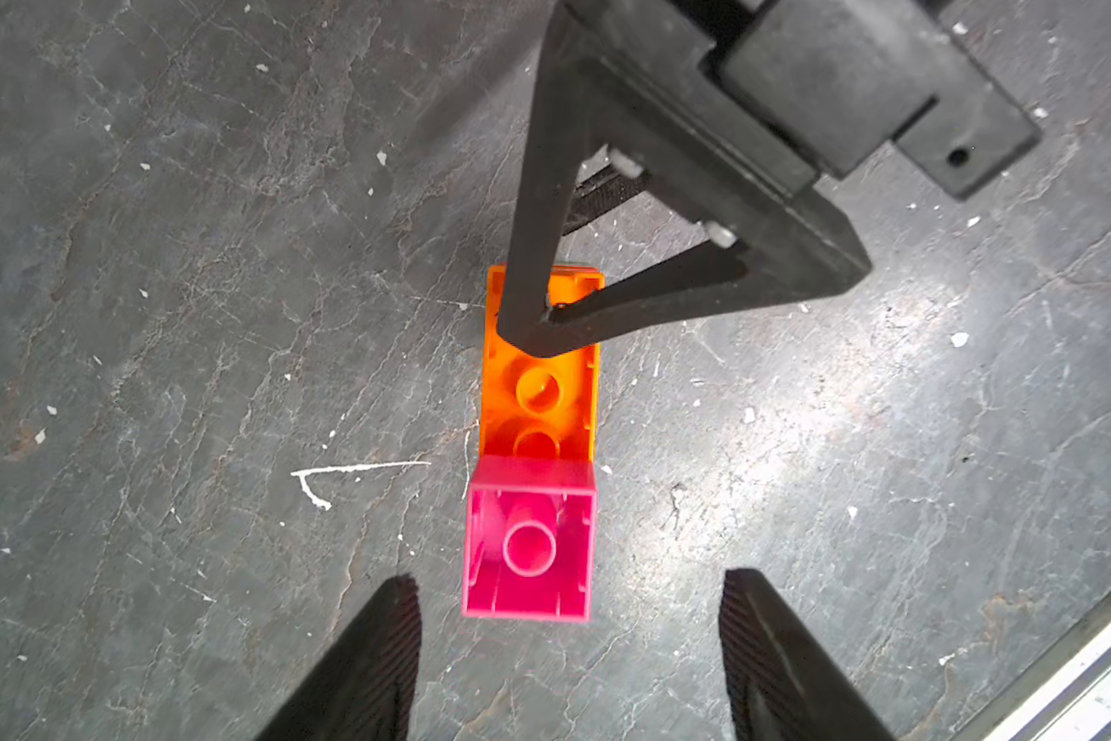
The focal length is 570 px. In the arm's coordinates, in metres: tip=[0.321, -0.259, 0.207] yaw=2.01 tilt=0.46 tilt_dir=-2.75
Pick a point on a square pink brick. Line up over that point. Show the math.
Square pink brick: at (527, 545)
Spot straight below the gripper: (566, 508)
Gap right in the picture ≈ -0.009 m
Gap up in the picture ≈ -0.008 m
Picture right, in the arm's axes = (cos(yaw), sin(yaw)) = (cos(2.01), sin(2.01)) = (-0.425, 0.905)
Picture up, in the arm's axes = (-sin(yaw), cos(yaw)) = (-0.905, -0.425)
Move = gap right × picture right + gap up × picture up = -0.009 × (-0.425, 0.905) + (-0.008) × (-0.905, -0.425) = (0.011, -0.005) m
Target = tip + move = (0.321, -0.259) + (0.011, -0.005) = (0.332, -0.264) m
Length of the move = √(0.011² + (-0.005)²) = 0.012 m
Already lined up (within 0.02 m)? 0.012 < 0.02, so yes
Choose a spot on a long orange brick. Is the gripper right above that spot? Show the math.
Long orange brick: at (538, 386)
Spot straight below the gripper: (566, 508)
Gap right in the picture ≈ -0.007 m
Gap up in the picture ≈ 0.025 m
Picture right, in the arm's axes = (cos(yaw), sin(yaw)) = (cos(2.01), sin(2.01)) = (-0.425, 0.905)
Picture up, in the arm's axes = (-sin(yaw), cos(yaw)) = (-0.905, -0.425)
Move = gap right × picture right + gap up × picture up = -0.007 × (-0.425, 0.905) + 0.025 × (-0.905, -0.425) = (-0.020, -0.017) m
Target = tip + move = (0.321, -0.259) + (-0.020, -0.017) = (0.301, -0.276) m
Length of the move = √((-0.020)² + (-0.017)²) = 0.026 m
Lined up (within 0.02 m)? 0.026 ≥ 0.02, so no
